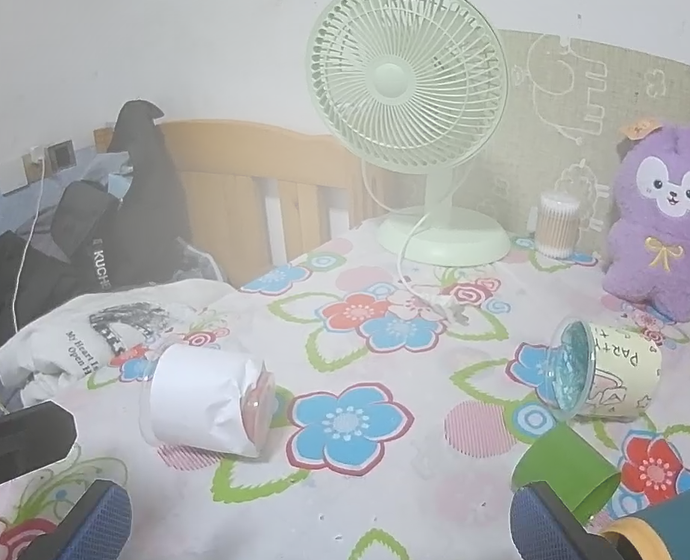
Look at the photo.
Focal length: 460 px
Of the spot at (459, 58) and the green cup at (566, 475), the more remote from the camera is the spot at (459, 58).
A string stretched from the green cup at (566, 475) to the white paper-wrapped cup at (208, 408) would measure 8 inches.
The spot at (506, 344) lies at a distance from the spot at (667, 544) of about 10 inches.
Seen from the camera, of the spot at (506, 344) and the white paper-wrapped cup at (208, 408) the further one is the spot at (506, 344).
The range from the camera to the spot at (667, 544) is 6 inches.
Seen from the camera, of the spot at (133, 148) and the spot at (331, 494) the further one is the spot at (133, 148).
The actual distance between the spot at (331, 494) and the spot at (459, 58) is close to 15 inches.
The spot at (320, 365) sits 15 inches from the camera.
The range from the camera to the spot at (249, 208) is 36 inches.
